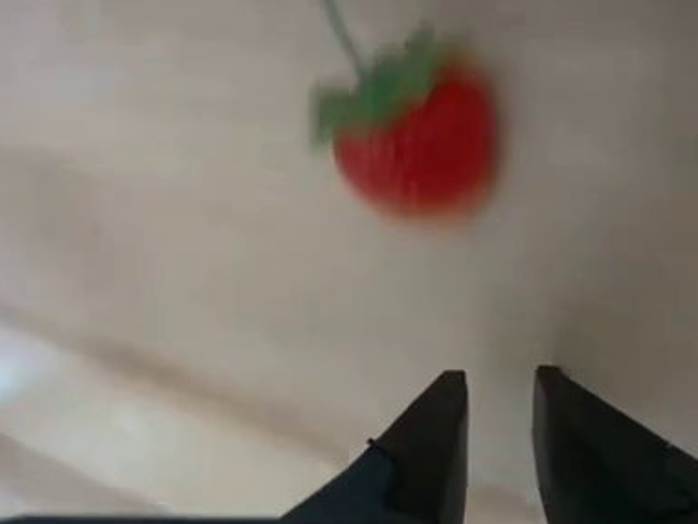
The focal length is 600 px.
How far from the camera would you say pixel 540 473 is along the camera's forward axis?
0.09 m

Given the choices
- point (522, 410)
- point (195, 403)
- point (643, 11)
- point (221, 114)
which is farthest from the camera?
point (195, 403)

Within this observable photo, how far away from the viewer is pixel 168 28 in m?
0.14

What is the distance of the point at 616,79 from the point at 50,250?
15.6 centimetres

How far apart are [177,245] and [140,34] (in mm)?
48

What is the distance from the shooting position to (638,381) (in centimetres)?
9.8

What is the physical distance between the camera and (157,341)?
165mm

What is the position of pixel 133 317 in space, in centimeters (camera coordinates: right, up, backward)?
(-5.7, -1.5, -16.7)

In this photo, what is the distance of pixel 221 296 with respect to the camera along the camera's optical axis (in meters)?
0.15

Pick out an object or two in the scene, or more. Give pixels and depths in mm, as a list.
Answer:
- small red strawberry (421, 133): 95 mm

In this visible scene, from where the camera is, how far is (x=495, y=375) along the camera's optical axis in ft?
0.37

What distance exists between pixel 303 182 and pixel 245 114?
0.02m

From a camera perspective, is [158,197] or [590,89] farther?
[158,197]

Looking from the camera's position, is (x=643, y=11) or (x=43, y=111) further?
(x=43, y=111)

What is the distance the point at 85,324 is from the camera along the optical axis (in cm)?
18.0

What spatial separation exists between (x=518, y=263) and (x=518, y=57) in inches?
1.39

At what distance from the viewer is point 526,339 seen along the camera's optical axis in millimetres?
108

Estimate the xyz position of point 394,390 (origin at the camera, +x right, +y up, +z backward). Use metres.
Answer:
(0.010, -0.028, -0.127)
